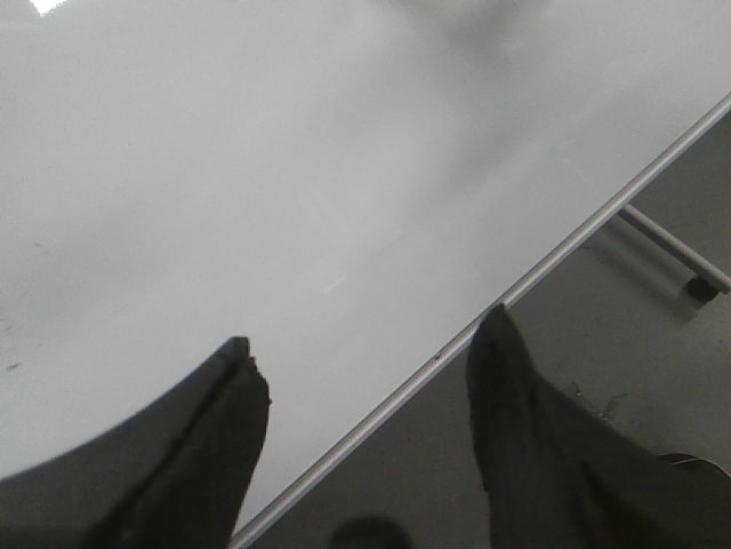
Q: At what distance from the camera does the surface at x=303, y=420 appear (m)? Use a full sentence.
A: The surface at x=303, y=420 has a depth from the camera of 0.429 m.
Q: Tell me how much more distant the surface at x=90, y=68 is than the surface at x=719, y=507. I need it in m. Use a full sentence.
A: Taking the surface at x=719, y=507 as the reference, the surface at x=90, y=68 is farther away by 0.226 m.
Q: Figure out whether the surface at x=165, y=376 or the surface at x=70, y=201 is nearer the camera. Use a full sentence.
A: Between the surface at x=70, y=201 and the surface at x=165, y=376, the one closer to the camera is the surface at x=70, y=201.
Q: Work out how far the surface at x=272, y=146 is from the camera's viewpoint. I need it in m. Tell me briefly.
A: The scene depth at the surface at x=272, y=146 is 0.352 m.
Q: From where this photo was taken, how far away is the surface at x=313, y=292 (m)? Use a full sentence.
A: The distance between the lens and the surface at x=313, y=292 is 0.399 m.
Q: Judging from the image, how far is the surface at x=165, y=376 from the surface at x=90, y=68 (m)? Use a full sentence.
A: The Euclidean distance from the surface at x=165, y=376 to the surface at x=90, y=68 measures 0.190 m.
